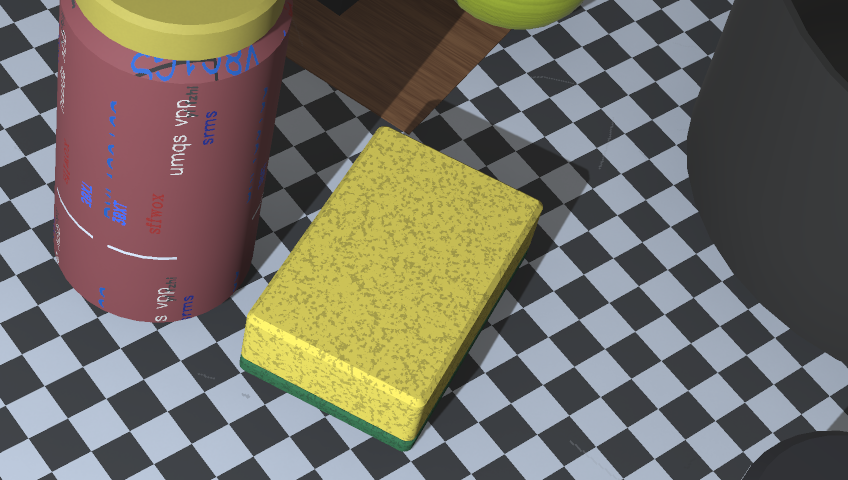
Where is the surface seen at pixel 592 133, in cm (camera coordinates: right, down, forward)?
(6.6, -4.2, 75.7)

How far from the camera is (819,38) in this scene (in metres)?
0.805

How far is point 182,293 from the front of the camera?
651 mm

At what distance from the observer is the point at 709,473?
670mm

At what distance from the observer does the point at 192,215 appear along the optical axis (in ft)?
2.025

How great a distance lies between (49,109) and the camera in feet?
2.356

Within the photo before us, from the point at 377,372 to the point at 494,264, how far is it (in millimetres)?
64

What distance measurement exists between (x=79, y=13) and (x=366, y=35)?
0.213 m

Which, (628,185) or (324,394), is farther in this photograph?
(628,185)

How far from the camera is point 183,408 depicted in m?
0.650

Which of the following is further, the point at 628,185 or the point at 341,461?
the point at 628,185

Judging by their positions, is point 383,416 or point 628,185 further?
point 628,185

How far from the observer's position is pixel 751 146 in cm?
69.0

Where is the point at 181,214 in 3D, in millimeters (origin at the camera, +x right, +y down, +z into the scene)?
(-77, -8, 615)

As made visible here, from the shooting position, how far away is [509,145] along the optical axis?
746mm

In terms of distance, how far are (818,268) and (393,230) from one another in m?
0.152

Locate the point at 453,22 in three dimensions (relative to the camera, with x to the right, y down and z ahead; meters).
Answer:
(0.012, -0.088, 0.779)

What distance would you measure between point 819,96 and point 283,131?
20.5 cm

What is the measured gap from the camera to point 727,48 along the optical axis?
2.335 ft

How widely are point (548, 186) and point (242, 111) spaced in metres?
0.182

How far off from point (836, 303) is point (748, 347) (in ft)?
0.121
